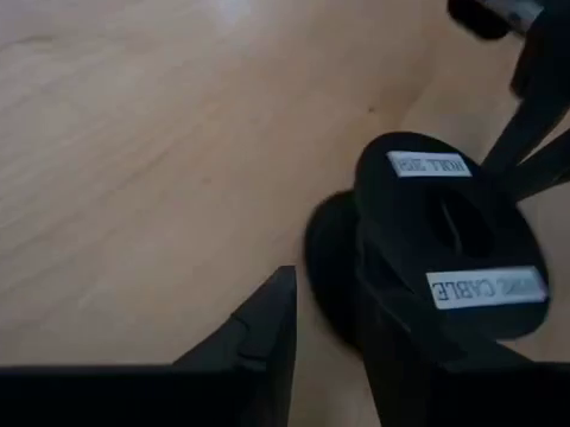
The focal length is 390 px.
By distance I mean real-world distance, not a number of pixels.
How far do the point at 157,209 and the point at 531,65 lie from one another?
16.4 cm

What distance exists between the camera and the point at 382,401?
0.269ft

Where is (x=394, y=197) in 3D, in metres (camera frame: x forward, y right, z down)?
(0.107, 0.030, -0.004)

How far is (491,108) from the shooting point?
0.770ft

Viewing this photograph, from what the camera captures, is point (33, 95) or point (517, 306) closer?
point (517, 306)

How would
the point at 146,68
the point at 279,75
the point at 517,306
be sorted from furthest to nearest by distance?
the point at 279,75 → the point at 146,68 → the point at 517,306

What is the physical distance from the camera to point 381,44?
9.14 inches

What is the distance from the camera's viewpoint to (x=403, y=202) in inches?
4.19

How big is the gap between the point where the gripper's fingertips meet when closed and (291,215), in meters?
0.033

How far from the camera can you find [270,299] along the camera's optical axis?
0.082m

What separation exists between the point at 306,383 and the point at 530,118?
0.441 ft

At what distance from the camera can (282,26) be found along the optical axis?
0.670 ft

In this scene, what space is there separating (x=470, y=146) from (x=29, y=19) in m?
0.205

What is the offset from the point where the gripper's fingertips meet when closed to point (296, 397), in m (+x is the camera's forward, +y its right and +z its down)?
(-0.009, -0.009, 0.029)

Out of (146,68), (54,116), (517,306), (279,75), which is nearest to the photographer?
(517,306)

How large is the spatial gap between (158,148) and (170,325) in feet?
0.201

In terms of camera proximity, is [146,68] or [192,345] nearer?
[192,345]

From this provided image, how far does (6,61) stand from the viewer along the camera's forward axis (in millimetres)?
130

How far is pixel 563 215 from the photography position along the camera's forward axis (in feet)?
0.638

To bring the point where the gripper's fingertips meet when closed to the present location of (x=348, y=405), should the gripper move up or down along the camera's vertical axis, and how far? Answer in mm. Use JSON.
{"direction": "down", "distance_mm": 32}

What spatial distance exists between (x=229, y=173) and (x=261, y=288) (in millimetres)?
59

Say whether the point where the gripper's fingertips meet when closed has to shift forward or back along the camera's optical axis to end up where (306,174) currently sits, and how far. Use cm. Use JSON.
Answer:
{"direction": "forward", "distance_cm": 3.9}

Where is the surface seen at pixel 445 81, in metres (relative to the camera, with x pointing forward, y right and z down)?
(0.234, 0.098, -0.081)

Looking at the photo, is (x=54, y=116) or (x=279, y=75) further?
(x=279, y=75)

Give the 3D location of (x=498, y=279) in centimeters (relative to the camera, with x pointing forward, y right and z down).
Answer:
(10.1, 5.7, 1.8)

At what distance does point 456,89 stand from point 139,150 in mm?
193

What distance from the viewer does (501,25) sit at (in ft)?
0.658
